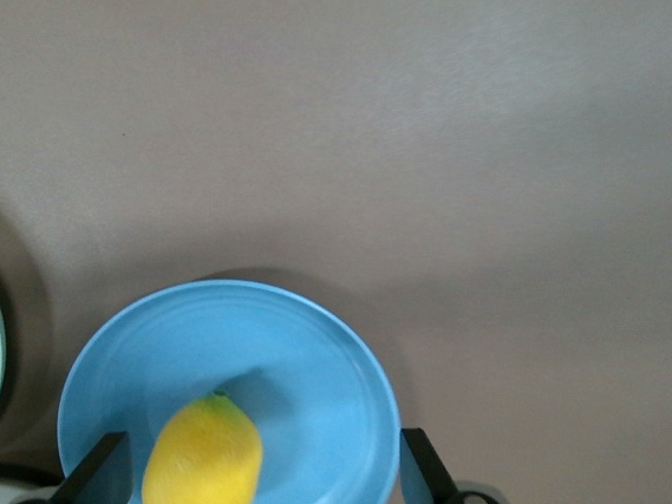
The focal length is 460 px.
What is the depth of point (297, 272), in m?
0.272
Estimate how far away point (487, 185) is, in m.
0.262
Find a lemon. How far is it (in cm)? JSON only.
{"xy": [206, 457], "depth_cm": 22.9}
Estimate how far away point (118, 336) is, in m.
0.265
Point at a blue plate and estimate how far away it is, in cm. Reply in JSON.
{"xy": [313, 388], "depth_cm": 27.9}
